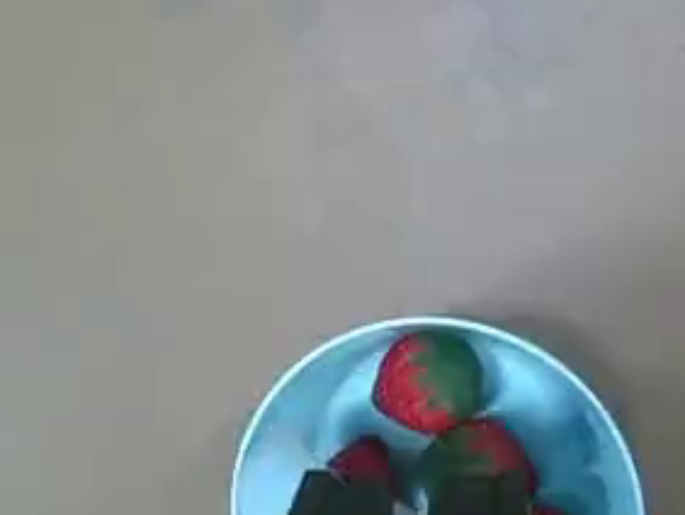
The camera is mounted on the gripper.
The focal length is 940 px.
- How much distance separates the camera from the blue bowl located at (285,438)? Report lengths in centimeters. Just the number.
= 29.7
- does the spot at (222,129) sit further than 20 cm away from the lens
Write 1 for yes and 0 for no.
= 1
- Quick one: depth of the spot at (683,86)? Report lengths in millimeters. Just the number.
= 286
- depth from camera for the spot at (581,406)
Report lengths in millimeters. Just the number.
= 271
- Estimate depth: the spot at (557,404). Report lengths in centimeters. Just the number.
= 29.1
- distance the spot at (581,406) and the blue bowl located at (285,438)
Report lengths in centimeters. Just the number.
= 9.2
